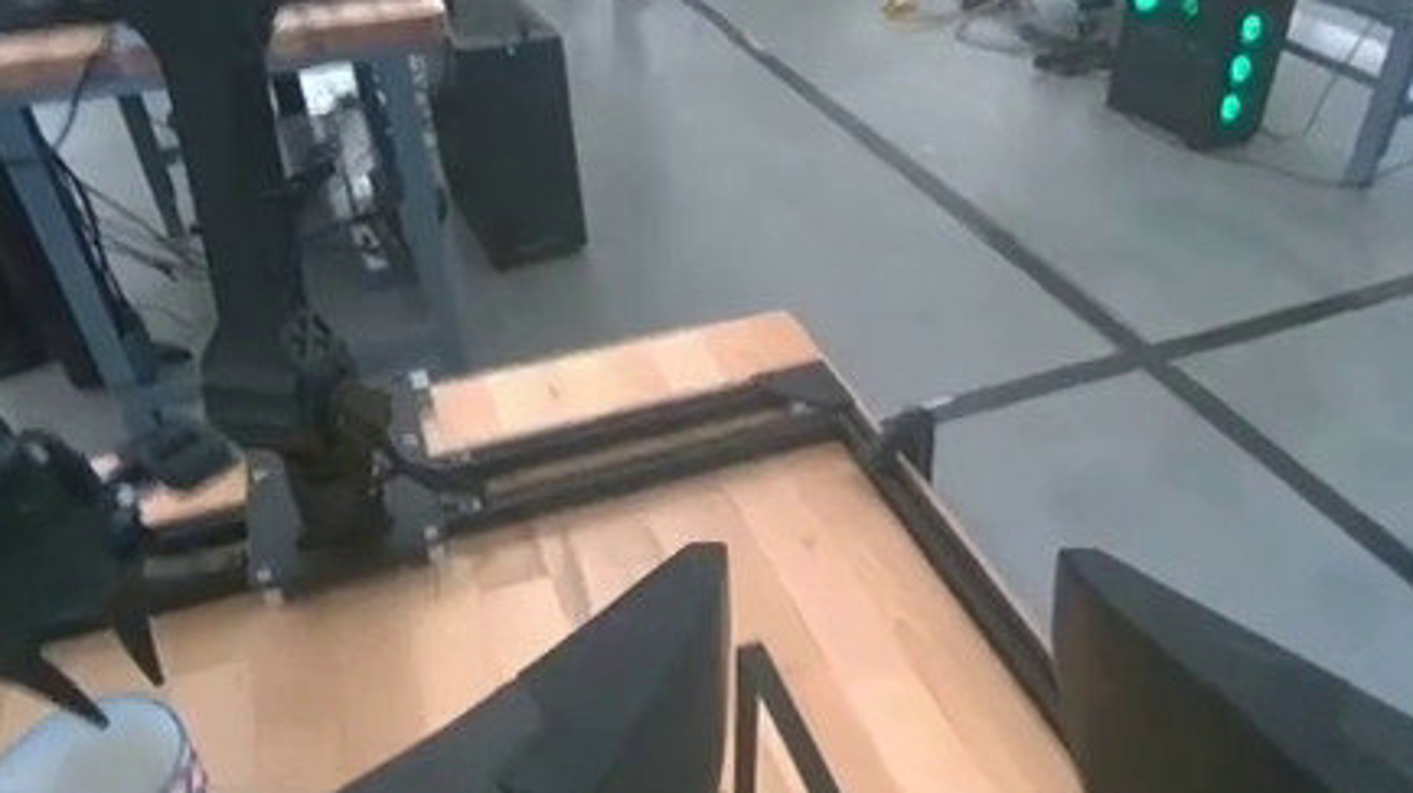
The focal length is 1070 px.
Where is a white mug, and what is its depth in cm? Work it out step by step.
Position in the image: (122, 761)
Edges: (4, 750), (194, 750)
Size in pixels = 194 - 4 = 190 px
True size ≈ 8.6 cm
Distance = focal length × true size / size in pixels = 1070 × 8.6 / 190 = 48.4 cm
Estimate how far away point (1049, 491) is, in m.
2.089
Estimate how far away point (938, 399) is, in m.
2.307
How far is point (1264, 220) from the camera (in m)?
3.024
